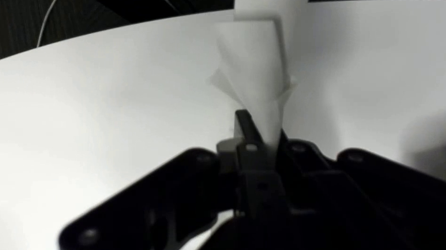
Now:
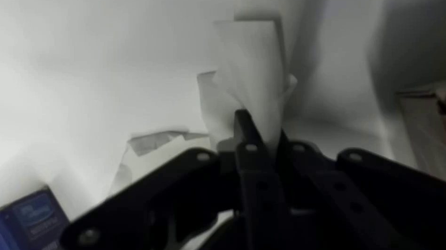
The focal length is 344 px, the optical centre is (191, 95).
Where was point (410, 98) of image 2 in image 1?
hidden
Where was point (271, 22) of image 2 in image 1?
moved
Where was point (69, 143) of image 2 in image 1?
hidden
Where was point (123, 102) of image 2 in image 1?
hidden
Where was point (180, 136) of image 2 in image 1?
hidden
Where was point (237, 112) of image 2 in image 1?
on the gripper
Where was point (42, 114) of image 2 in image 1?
hidden
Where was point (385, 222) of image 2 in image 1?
on the gripper
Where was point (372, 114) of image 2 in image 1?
hidden
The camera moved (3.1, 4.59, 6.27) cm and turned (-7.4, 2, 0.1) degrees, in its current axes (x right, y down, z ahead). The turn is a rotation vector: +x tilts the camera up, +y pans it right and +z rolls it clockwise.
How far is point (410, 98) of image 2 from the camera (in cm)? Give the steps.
In image 1: hidden, so can't triangulate
Depth ≈ 15.0 cm
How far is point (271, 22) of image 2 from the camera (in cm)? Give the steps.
In image 1: it moved, so can't triangulate
Depth ≈ 15.8 cm
